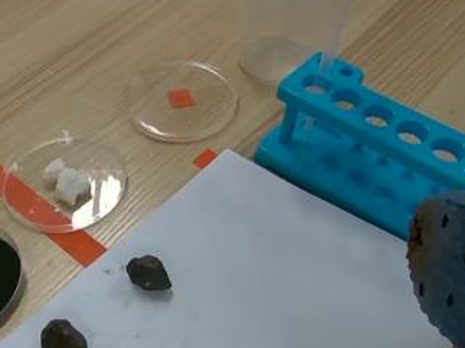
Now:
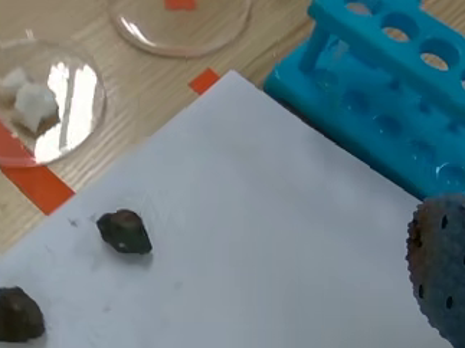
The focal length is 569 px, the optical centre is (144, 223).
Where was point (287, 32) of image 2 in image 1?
[269, 117]
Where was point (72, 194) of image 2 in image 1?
[105, 250]
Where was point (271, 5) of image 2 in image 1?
[254, 98]
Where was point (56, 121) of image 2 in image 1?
[89, 197]
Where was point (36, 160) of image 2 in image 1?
[75, 226]
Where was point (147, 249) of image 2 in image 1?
[168, 286]
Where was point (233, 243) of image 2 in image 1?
[238, 278]
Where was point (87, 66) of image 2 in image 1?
[111, 154]
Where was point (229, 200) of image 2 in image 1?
[232, 246]
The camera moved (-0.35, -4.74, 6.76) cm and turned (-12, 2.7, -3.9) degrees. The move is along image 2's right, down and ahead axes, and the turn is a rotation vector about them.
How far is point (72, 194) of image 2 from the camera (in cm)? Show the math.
Same point in image 1: (105, 250)
Lens distortion: small
Corrected for the turn = (105, 250) rotated by (12, -2.7, 3.9) degrees = (80, 126)
Shift in y = 126 - 194 = -68 px
Pixels from centre = 126 - 223 = -97 px
Depth = (focal length * move down - pixels from centre * move ahead) / shift = (569 * (-4.74) - (-97) * 6.76) / (-68) = (-2697.06 - (-655.72)) / (-68) = -2041.34 / (-68) = 30.0 cm
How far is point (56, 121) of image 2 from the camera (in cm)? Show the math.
Same point in image 1: (89, 197)
Lens distortion: small
Corrected for the turn = (89, 197) rotated by (12, -2.7, 3.9) degrees = (66, 69)
Shift in y = 69 - 121 = -52 px
Pixels from centre = 69 - 223 = -154 px
Depth = (focal length * move down - pixels from centre * move ahead) / shift = (569 * (-4.74) - (-154) * 6.76) / (-52) = (-2697.06 - (-1041.04)) / (-52) = -1656.02 / (-52) = 31.8 cm
